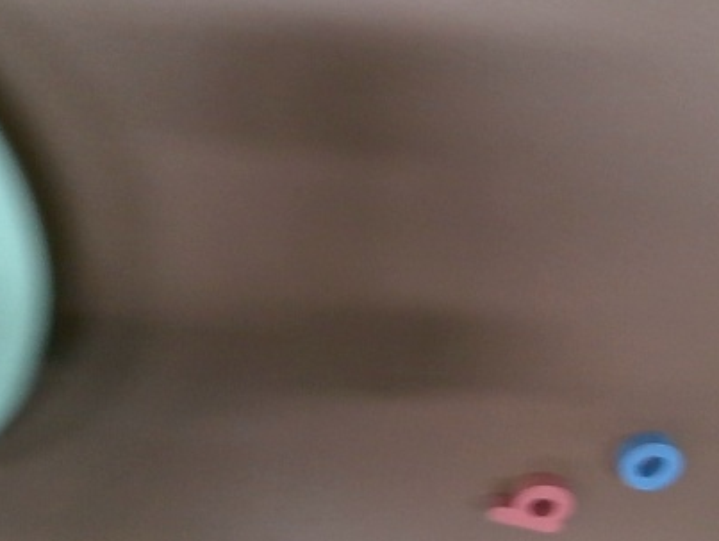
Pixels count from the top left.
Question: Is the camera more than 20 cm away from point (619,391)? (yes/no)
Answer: yes

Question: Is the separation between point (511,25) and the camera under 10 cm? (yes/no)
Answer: no

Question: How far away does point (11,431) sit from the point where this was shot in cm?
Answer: The range from the camera to point (11,431) is 26.6 cm.

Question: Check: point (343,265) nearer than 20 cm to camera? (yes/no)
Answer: no

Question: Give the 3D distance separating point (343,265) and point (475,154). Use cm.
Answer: Straight-line distance, point (343,265) to point (475,154): 5.8 cm.

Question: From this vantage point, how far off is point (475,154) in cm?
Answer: The depth at point (475,154) is 22.7 cm.

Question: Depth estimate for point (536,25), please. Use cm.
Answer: Point (536,25) sits 21.1 cm from the camera.

